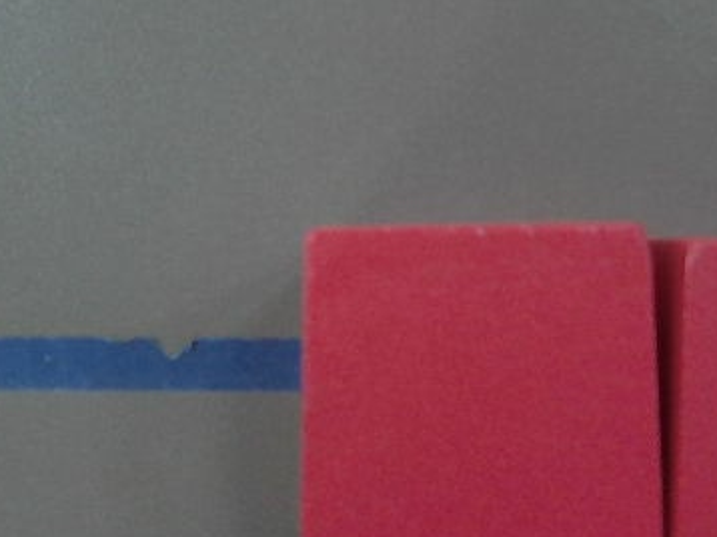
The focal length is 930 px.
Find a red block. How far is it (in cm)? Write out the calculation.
Position in the image: (483, 389)
Edges: (305, 416), (655, 411)
Apparent span = √((655 - 305)² + (416 - 411)²) = 350 px
Physical span ≈ 4.9 cm
Distance = focal length × physical span / apparent span = 930 × 4.9 / 350 = 13.0 cm
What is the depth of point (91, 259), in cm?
18.0
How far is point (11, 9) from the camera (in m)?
0.18
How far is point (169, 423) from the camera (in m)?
0.18
